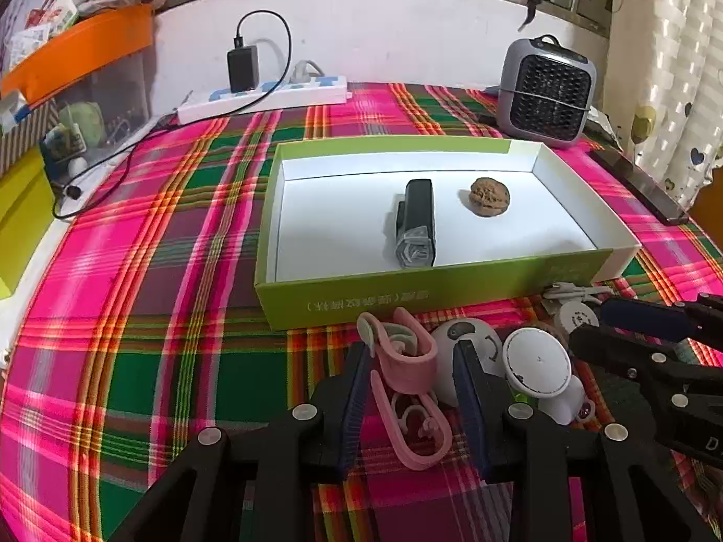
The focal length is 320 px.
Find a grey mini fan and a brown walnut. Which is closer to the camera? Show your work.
Grey mini fan: at (549, 94), depth ≈ 32.0 cm
Brown walnut: at (490, 195), depth ≈ 22.2 cm
Depths: 22.2 < 32.0
Closer: brown walnut
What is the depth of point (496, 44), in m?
0.478
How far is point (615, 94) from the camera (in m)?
0.446
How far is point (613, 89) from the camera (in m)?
0.447
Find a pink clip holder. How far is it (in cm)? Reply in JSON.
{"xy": [405, 358], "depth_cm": 12.0}
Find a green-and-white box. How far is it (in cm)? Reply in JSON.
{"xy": [436, 287], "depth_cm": 15.6}
